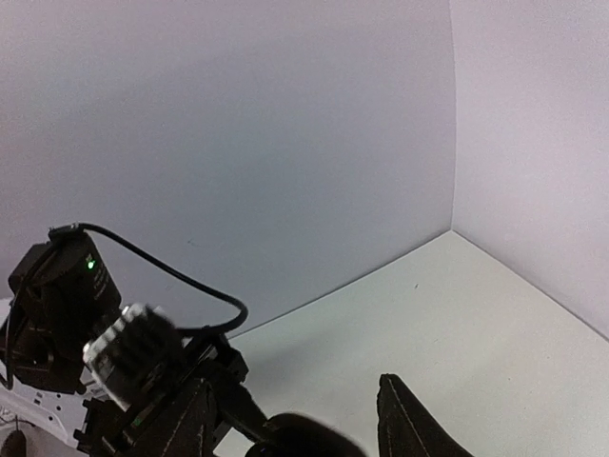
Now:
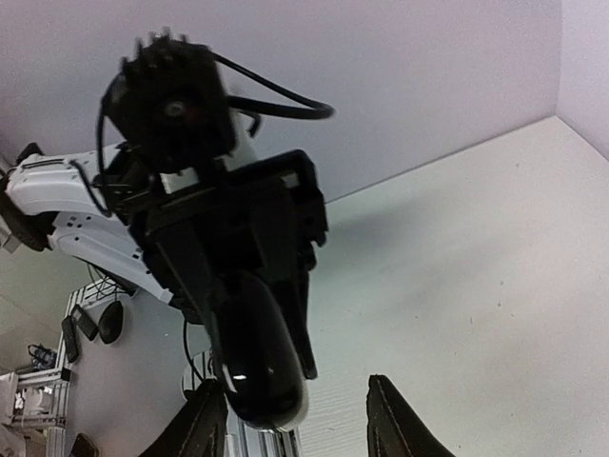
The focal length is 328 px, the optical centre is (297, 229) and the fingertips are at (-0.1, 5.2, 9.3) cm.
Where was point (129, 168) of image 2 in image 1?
[22, 332]
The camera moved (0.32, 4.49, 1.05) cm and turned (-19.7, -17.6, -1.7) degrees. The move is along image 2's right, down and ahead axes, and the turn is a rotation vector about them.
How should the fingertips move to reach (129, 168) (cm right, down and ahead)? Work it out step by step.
In image 1: (22, 332)
Lens distortion: too large to triangulate
Depth by eye ~ 27.3 cm
Right of the camera ~ -15.6 cm
Down from the camera ~ -5.7 cm
From the fingertips = (right, down, depth) - fingertips = (-15.6, -5.7, 27.3) - (-0.1, 5.2, 9.3) = (-15.5, -10.9, 18.0) cm
Would closing now pinch that exact spot? no
